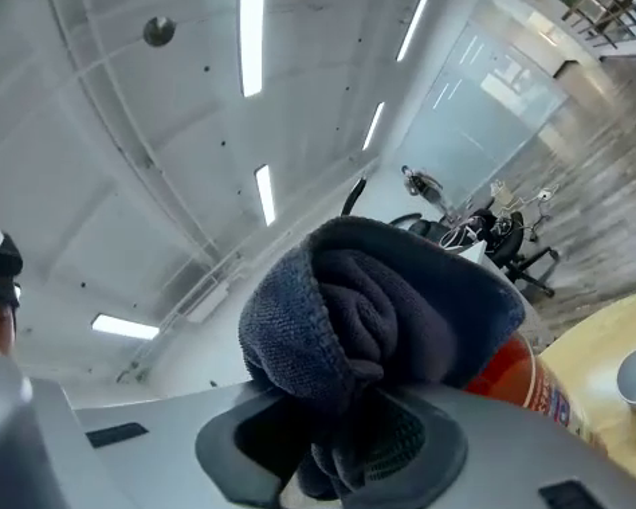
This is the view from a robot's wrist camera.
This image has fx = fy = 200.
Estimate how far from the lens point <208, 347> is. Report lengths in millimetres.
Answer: 3749 millimetres.
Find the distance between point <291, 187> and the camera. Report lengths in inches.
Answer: 198.0 inches.
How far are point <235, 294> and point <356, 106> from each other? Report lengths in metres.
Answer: 5.314 metres.
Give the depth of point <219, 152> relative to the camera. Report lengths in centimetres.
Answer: 276.3 centimetres.
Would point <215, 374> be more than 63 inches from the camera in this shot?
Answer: Yes.
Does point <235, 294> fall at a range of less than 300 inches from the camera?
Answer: Yes.
